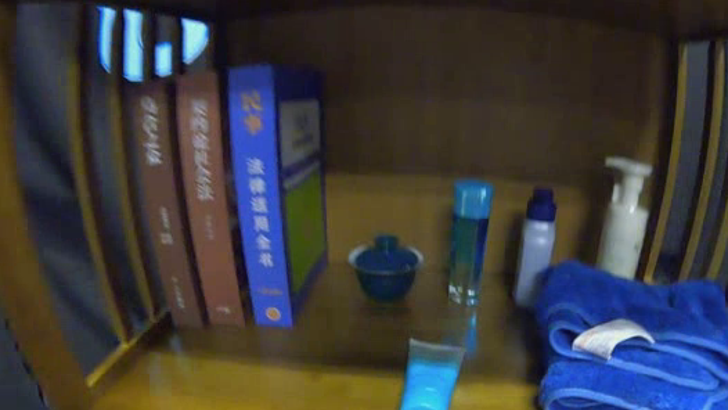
Can you tell how far the dark cap at 543,201 is from the camera? Give it in cm. Return JSON.
Answer:
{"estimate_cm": 43.5}
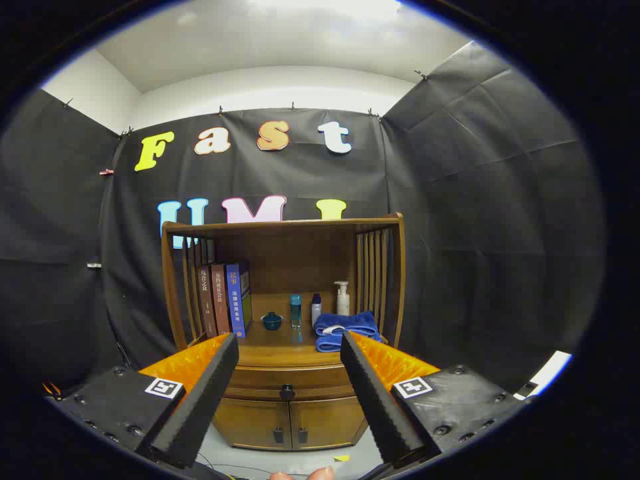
Can you tell how far the closed drawer at 287,381 is from the camera? Give it in cm. Return JSON.
Answer:
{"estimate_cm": 49.5}
